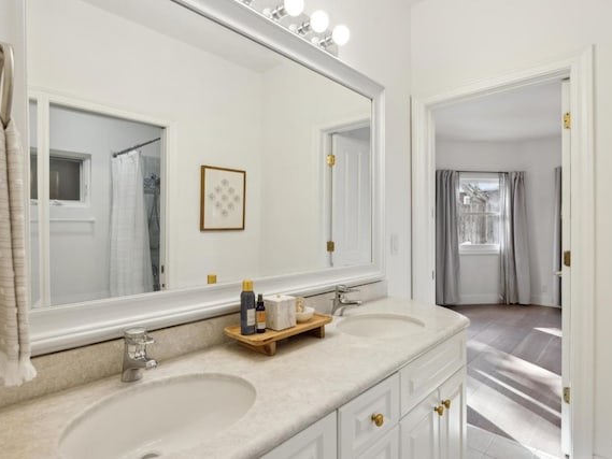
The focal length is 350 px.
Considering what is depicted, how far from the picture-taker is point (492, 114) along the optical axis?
4068mm

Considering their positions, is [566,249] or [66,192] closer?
[66,192]

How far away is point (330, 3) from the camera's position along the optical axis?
1.69m

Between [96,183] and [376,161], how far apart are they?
140 cm

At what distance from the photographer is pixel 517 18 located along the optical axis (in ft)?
6.23

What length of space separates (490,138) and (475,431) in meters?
4.33

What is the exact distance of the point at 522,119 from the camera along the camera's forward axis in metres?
4.26

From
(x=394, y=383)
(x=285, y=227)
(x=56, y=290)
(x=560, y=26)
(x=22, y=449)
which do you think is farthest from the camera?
(x=560, y=26)

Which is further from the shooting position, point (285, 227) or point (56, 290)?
point (285, 227)

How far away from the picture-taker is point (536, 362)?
10.3 ft

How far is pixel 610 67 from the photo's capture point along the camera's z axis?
1.63 m

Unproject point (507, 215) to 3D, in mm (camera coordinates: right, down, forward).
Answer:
(3032, -212, 5310)

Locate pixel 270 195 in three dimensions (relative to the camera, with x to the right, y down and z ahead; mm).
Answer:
(-142, -138, 1415)

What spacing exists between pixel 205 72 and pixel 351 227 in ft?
3.25

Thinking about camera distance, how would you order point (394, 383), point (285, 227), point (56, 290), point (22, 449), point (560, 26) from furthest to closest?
point (560, 26) → point (285, 227) → point (394, 383) → point (56, 290) → point (22, 449)

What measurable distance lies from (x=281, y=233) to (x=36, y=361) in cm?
87

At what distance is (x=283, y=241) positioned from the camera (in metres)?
1.46

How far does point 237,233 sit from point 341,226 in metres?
0.63

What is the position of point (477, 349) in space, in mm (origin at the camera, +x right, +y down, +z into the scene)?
(1668, 1174, 3436)

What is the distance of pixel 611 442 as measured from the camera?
1647mm

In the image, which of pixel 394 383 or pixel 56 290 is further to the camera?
pixel 394 383

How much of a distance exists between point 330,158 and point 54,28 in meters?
1.12

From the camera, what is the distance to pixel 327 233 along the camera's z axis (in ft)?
5.54
